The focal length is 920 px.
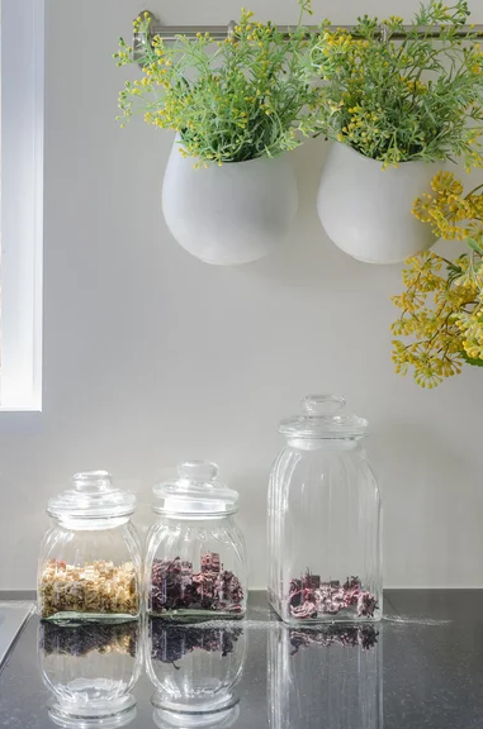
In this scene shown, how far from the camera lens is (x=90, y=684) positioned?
107cm

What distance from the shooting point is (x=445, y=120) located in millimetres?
1265

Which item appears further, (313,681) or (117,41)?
(117,41)

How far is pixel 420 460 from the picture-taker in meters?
1.45

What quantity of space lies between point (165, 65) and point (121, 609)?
77 cm

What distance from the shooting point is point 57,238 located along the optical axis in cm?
141

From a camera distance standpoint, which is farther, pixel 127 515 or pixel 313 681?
pixel 127 515

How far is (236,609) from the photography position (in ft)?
4.25

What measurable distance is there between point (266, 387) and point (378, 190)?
36cm

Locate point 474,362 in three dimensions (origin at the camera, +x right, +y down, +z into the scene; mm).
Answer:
(324, -3, 1279)

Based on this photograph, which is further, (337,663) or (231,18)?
(231,18)

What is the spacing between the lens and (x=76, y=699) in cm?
102

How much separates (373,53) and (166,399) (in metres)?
0.59

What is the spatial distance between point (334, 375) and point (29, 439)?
48cm

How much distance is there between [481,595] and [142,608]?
531 mm

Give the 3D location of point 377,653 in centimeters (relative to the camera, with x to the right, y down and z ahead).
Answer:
(17, 37, 118)

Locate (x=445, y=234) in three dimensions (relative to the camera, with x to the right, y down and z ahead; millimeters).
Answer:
(275, -175, 1241)

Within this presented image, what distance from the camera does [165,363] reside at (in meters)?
1.43

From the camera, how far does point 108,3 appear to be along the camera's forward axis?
1.40 metres

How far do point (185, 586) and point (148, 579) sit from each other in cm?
5

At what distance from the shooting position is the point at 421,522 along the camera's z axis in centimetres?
145
